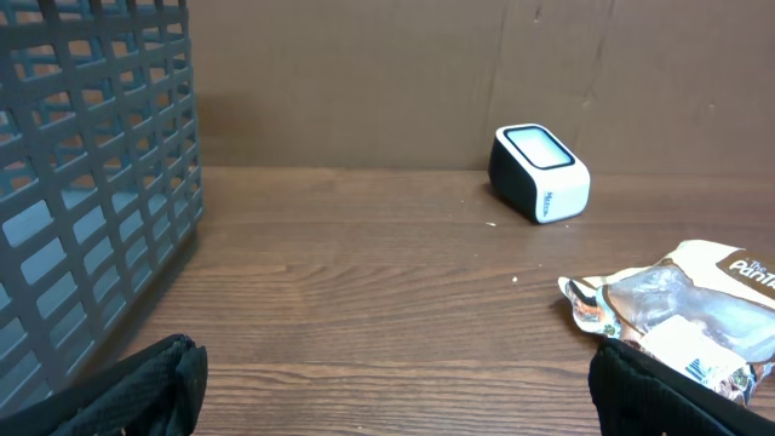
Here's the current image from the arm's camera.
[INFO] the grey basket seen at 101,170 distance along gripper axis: 6.0 in
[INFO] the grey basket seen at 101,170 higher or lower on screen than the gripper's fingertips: higher
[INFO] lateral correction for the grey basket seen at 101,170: left
